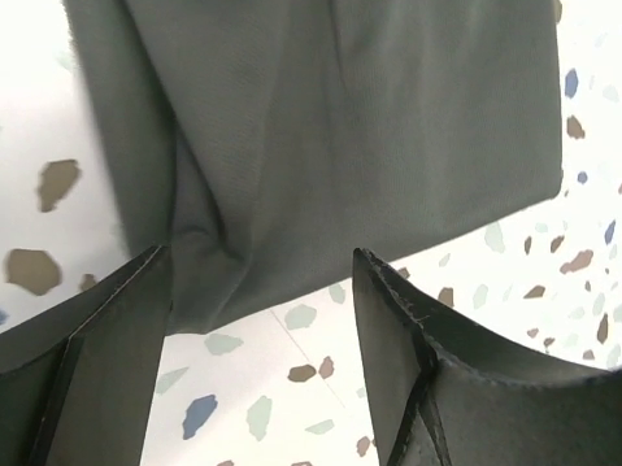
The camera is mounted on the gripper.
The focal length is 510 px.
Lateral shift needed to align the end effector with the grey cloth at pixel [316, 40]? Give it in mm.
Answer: 20 mm to the right
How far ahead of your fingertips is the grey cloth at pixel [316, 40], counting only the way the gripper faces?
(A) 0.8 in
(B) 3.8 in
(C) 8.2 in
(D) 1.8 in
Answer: (B)
